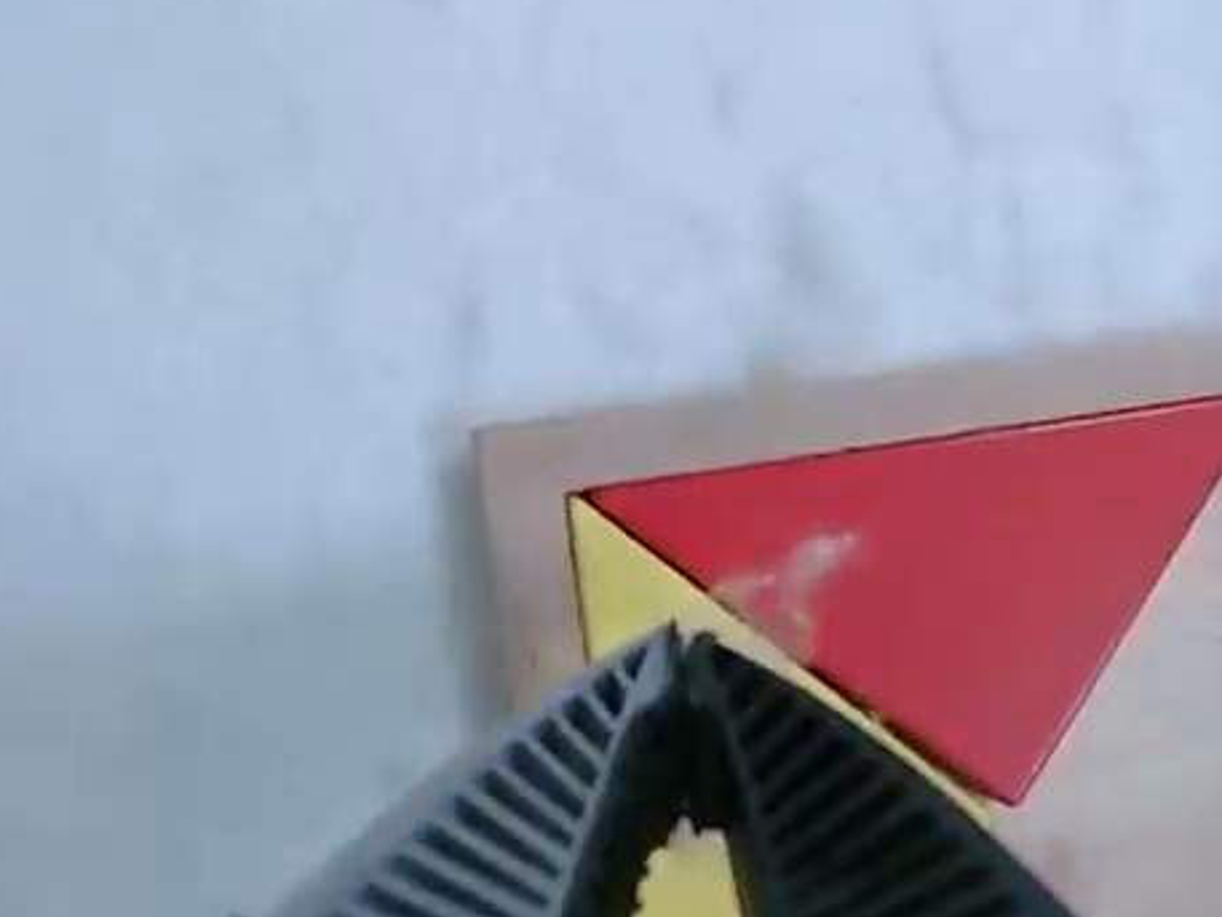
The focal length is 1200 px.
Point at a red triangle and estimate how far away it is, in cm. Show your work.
Location: (953, 576)
Edge pixels: (925, 442), (974, 784)
Size in the image = sqrt((974 - 925)^2 + (784 - 442)^2) = 345 px
Actual size ≈ 4.2 cm
Depth = focal length * actual size / size in the image = 1200 * 4.2 / 345 = 14.6 cm
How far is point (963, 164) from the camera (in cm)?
16.9
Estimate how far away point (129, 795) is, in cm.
13.9
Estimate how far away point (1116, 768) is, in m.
0.157
